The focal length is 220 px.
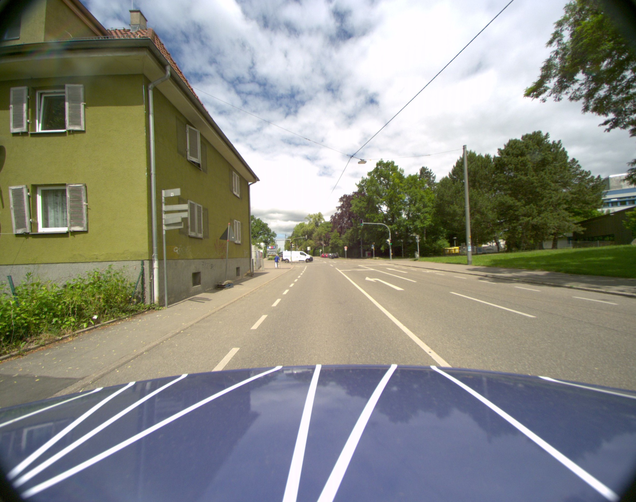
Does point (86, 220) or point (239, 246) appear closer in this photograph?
point (86, 220)

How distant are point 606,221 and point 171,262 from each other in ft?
168

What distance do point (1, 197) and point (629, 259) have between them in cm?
2798

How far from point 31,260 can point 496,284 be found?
16.6m

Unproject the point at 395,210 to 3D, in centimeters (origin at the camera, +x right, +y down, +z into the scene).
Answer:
(1330, -756, 3915)

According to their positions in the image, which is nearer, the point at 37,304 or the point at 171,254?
the point at 37,304

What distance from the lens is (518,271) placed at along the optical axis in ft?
45.7

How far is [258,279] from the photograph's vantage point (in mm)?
14665

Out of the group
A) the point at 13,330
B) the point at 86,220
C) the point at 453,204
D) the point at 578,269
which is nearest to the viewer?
the point at 13,330

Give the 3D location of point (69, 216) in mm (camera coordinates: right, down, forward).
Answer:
(-6678, -991, 5977)

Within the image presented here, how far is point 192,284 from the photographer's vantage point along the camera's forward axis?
26.9 ft

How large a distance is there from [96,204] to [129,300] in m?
2.76

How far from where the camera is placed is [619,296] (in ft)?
23.3

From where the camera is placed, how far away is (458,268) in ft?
56.7

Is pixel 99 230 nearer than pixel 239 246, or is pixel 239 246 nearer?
pixel 99 230

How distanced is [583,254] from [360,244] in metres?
37.7

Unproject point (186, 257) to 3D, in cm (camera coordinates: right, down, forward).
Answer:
(-471, 15, 796)

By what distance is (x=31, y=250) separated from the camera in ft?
19.8

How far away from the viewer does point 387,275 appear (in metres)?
14.8

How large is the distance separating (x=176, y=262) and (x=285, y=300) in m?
3.80

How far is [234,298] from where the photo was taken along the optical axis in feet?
28.3

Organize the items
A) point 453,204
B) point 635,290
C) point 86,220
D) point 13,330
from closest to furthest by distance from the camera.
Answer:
1. point 13,330
2. point 86,220
3. point 635,290
4. point 453,204

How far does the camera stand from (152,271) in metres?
6.16
